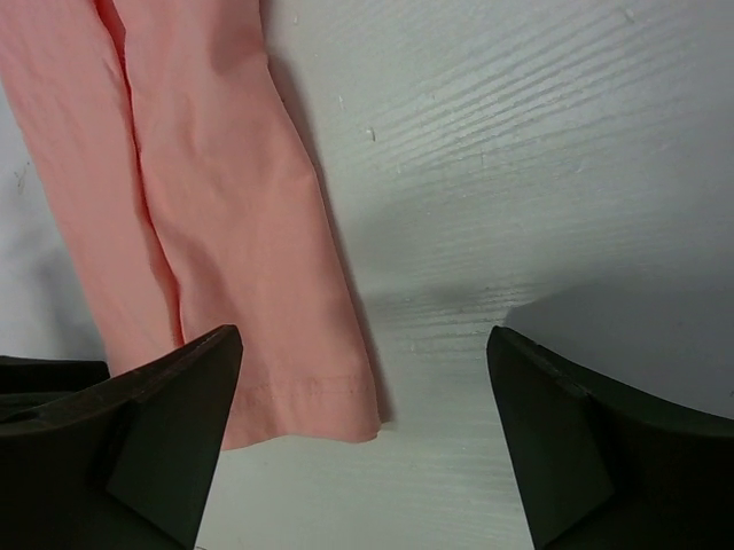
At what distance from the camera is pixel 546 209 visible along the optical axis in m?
0.131

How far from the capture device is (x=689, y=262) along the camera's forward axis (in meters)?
0.115

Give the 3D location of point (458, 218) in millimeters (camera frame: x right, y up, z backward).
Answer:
(31, 18, -146)

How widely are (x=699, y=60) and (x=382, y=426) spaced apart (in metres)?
0.159

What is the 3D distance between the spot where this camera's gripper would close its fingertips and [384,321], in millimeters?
26

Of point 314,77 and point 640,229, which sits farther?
point 314,77

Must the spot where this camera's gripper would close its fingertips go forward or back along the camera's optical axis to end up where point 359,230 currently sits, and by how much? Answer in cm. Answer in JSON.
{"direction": "forward", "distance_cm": 2.0}

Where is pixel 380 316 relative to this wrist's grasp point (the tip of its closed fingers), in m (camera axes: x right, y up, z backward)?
(0.007, 0.004, -0.026)

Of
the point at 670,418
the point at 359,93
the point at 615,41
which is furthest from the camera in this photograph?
the point at 359,93

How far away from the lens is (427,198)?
151 mm

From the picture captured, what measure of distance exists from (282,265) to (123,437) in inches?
4.57

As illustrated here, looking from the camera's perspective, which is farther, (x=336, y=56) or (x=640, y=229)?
(x=336, y=56)

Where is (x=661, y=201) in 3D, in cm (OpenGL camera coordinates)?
(7.6, 1.8, -11.4)

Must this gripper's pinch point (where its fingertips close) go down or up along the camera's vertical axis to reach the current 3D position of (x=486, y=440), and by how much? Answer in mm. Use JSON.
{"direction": "down", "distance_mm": 40}

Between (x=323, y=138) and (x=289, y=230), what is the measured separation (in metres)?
0.039

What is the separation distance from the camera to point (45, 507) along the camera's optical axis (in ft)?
0.202

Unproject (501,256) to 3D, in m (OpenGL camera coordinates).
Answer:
(0.044, 0.005, -0.142)

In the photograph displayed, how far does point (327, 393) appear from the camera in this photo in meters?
0.190

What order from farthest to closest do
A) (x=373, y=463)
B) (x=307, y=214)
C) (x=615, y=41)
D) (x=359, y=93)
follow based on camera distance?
(x=373, y=463), (x=307, y=214), (x=359, y=93), (x=615, y=41)

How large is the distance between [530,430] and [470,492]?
0.077 meters

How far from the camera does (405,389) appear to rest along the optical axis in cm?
17.7

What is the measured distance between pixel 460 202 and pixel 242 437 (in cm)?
15.0

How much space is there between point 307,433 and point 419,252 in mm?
102

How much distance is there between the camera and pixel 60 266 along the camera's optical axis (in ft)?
1.057

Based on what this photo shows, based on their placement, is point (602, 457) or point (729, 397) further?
point (729, 397)

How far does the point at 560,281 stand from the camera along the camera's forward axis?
0.134 metres

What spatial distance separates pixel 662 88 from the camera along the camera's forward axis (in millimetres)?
108
